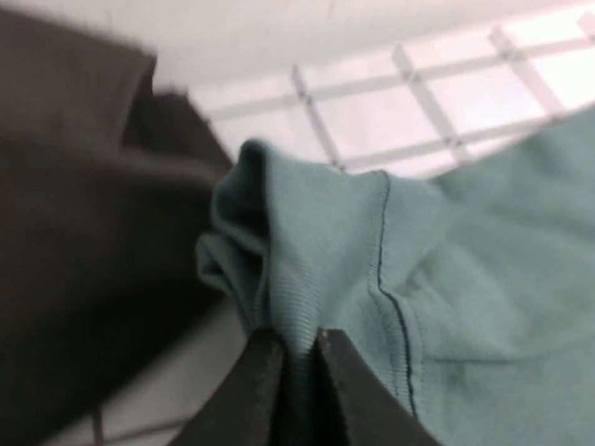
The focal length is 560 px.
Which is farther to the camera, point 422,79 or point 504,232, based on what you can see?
point 422,79

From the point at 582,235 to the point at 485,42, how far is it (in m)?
0.11

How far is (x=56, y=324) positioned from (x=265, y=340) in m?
0.07

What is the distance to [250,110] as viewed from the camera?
222 millimetres

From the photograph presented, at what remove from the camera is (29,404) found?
13.8 cm

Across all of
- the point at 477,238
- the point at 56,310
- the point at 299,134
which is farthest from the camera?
the point at 299,134

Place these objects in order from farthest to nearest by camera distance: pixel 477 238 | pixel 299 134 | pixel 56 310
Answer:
1. pixel 299 134
2. pixel 477 238
3. pixel 56 310

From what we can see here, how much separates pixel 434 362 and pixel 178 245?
0.08m

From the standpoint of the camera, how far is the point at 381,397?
3.43 inches

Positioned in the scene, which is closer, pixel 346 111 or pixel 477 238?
pixel 477 238

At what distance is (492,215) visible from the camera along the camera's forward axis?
18.5cm

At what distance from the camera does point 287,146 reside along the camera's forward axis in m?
0.21

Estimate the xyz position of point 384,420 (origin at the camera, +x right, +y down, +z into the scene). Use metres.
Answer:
(0.012, 0.028, 0.081)

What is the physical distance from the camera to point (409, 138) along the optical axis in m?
0.22

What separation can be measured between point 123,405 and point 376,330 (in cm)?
7.0

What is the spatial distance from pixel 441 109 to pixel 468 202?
0.177 feet

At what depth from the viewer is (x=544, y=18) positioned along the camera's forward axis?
260 mm

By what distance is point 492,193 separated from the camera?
19.1cm

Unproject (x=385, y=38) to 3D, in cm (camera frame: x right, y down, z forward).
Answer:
(3.9, -8.3, 25.6)

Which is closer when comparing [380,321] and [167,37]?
[380,321]

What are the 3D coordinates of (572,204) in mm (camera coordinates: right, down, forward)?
(90, -6, 188)

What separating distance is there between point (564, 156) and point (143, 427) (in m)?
0.16

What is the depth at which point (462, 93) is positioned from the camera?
0.23 meters
